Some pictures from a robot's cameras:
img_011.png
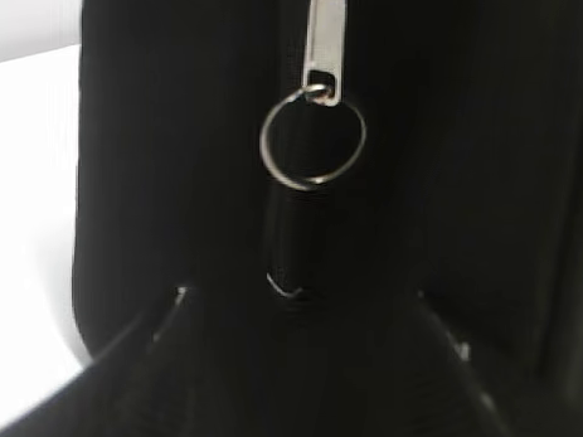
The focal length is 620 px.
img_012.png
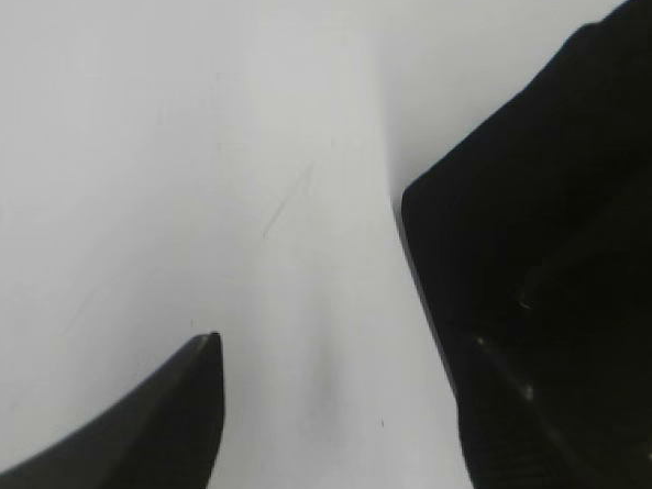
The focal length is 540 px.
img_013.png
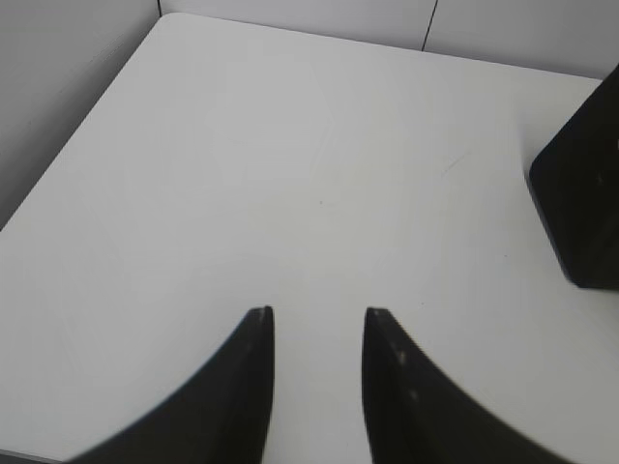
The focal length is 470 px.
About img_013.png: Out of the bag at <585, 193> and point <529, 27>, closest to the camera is the bag at <585, 193>.
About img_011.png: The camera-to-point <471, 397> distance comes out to 83 millimeters.
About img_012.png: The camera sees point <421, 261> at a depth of 274 millimeters.
